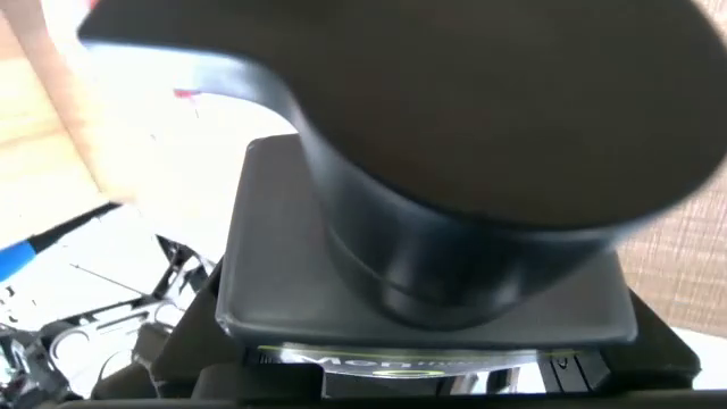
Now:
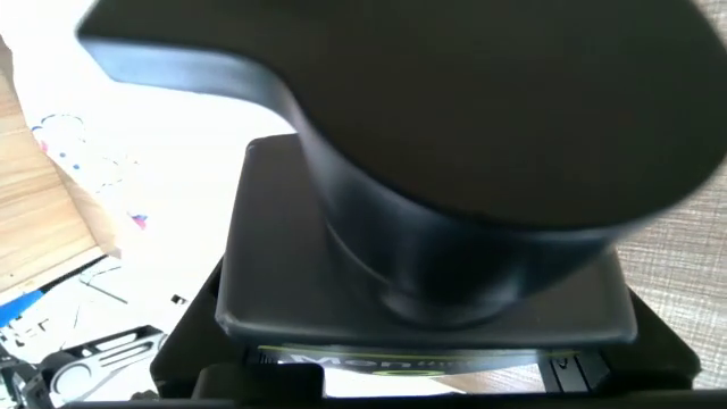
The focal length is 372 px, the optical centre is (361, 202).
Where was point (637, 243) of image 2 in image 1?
hidden
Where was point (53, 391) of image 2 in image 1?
[53, 356]
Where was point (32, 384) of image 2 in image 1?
[31, 349]
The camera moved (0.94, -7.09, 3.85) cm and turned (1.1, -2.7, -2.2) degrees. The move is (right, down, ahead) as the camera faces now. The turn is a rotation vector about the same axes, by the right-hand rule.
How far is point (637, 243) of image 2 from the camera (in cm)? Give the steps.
Match in image 1: hidden, so can't triangulate
Depth ≈ 18.3 cm
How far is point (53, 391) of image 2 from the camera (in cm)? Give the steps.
Match in image 1: (53, 356)
Lens distortion: small
With the camera's turn undone = (53, 356) rotated by (-1.1, 2.7, 2.2) degrees = (74, 347)
Shift in y = 347 − 391 = -44 px
Pixels from centre = 347 − 202 = 145 px
Depth = (focal length × move down − pixels from centre × move ahead) ÷ shift = (372 × (-7.09) − 145 × 3.85) ÷ (-44) = (-2637.48 − 558.25) ÷ (-44) = -3195.73 ÷ (-44) = 72.6 cm
